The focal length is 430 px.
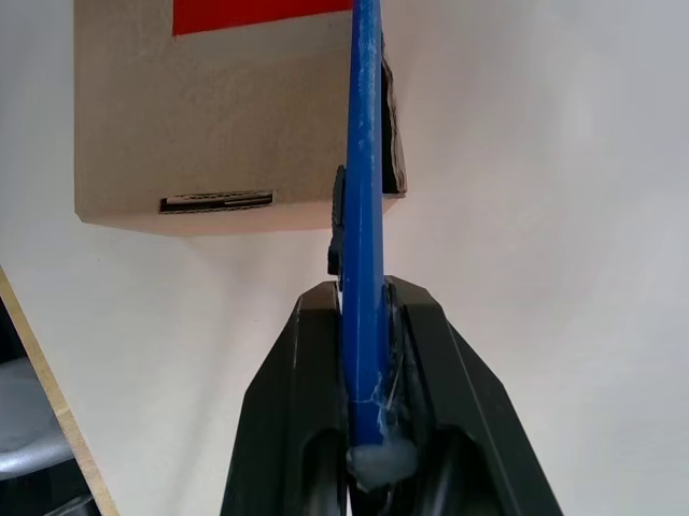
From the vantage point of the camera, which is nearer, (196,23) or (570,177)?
(196,23)

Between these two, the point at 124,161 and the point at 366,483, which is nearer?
the point at 366,483

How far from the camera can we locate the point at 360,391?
0.06 m

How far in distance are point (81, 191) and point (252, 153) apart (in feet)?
0.18

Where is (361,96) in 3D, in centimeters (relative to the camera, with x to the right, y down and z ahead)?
(0.4, -3.1, 8.1)

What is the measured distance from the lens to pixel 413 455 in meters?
0.06

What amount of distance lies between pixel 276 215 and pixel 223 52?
4.9 centimetres

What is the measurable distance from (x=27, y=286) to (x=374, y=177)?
201 millimetres

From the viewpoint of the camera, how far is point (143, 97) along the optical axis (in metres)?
0.12

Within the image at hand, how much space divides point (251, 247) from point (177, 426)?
0.291ft

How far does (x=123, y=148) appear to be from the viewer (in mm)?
124

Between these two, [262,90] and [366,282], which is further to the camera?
[262,90]

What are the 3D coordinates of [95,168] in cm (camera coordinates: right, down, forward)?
(-7.2, -2.6, 12.5)

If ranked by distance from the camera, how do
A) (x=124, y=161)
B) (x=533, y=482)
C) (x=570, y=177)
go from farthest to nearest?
1. (x=570, y=177)
2. (x=124, y=161)
3. (x=533, y=482)

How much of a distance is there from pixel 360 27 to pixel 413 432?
0.261 feet

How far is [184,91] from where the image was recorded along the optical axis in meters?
0.12

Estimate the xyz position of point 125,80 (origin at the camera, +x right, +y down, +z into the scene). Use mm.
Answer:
(-63, -52, 125)

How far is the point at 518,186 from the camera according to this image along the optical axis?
179 mm

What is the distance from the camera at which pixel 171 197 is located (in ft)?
0.40

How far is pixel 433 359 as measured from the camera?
0.07 meters

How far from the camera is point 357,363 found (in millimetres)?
65

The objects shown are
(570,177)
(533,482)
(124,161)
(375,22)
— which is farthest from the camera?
(570,177)

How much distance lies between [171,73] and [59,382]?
0.16 meters
